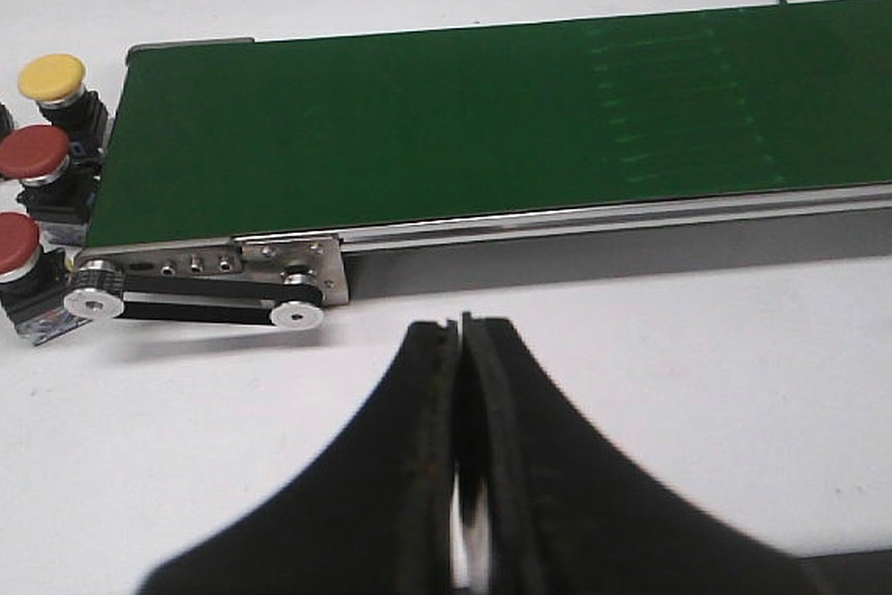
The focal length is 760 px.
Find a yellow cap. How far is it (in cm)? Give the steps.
Position in the image: (50, 77)
Endpoints: (19, 78), (83, 78)
Size in the image = 83 - 19 = 64 px
Physical size ≈ 3.7 cm
Distance = focal length * physical size / size in the image = 760 * 3.7 / 64 = 43.9 cm
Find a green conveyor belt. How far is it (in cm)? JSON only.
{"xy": [377, 128], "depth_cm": 43.4}
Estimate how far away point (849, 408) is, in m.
0.40
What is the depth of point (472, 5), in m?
0.61
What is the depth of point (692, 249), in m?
0.47
